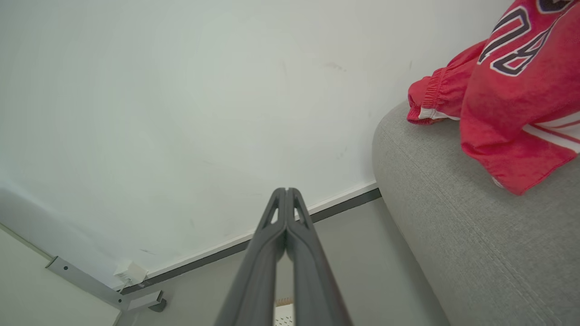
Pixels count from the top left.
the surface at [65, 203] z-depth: 28.5 in
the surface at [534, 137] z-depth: 6.8 in
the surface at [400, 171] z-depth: 13.3 in
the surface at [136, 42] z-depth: 18.6 in
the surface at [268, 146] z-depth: 24.3 in
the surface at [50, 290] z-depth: 25.4 in
